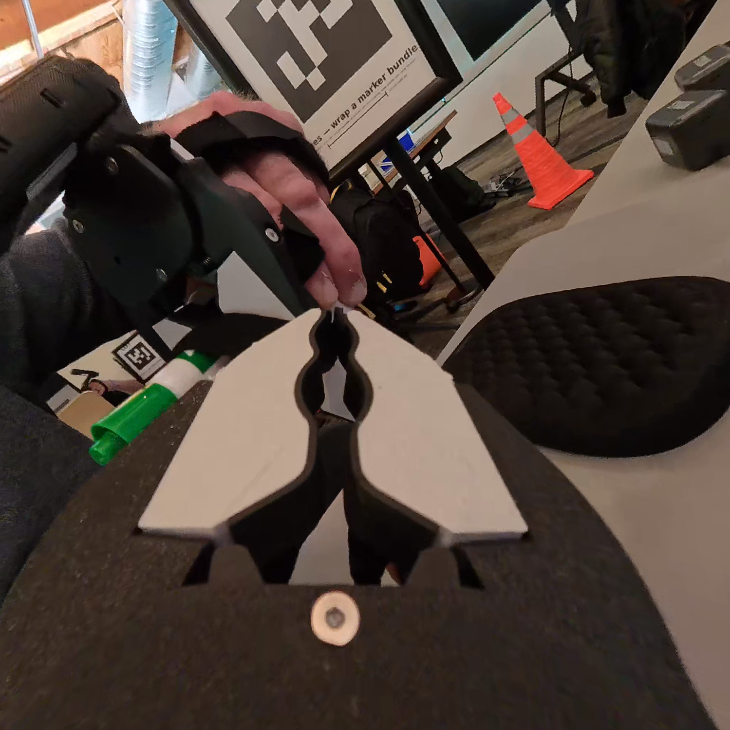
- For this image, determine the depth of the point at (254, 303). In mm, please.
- 151 mm.
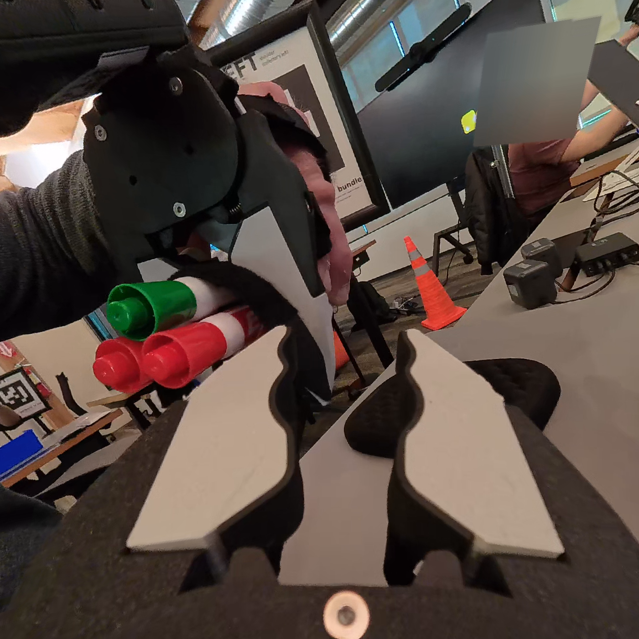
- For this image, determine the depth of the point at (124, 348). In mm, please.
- 124 mm.
